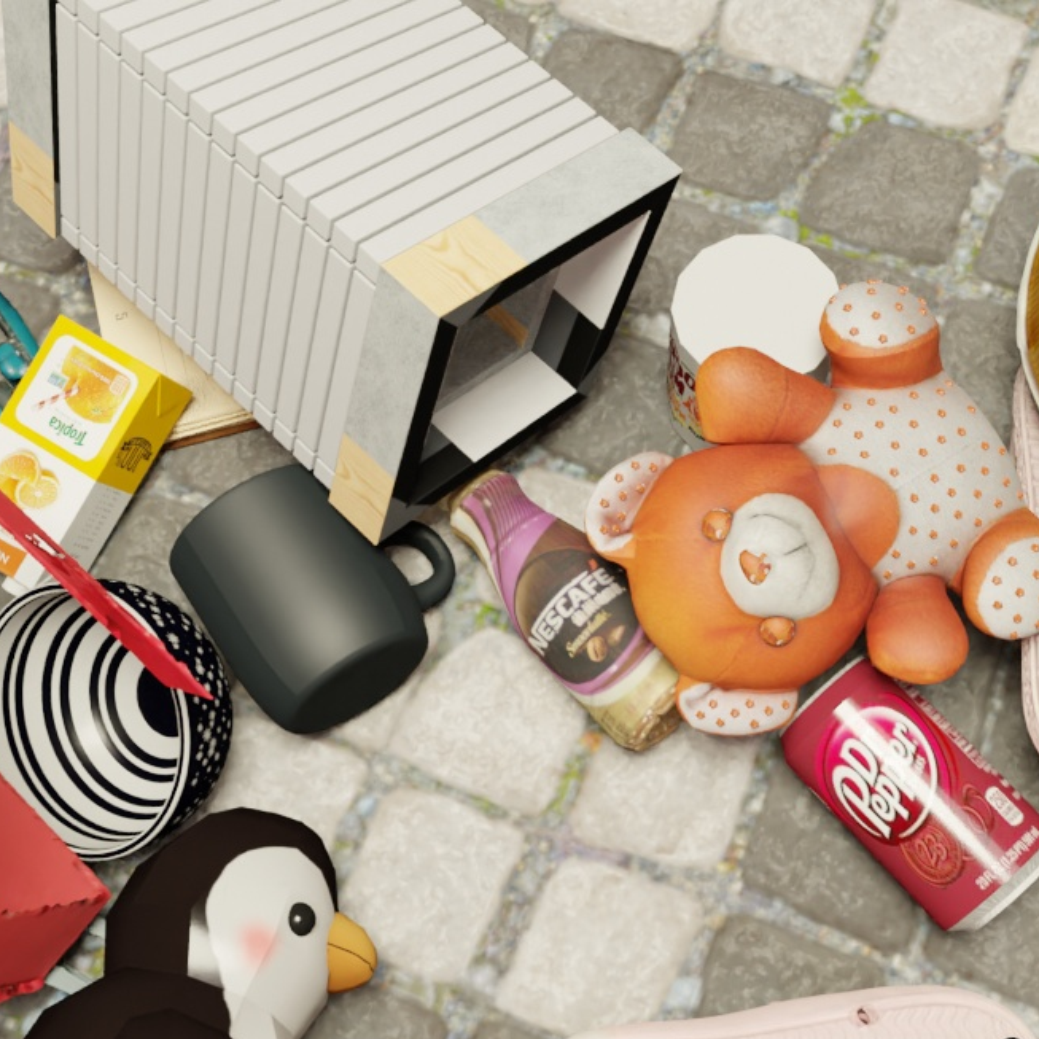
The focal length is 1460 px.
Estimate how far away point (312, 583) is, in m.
0.621
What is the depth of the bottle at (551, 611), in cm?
66.5
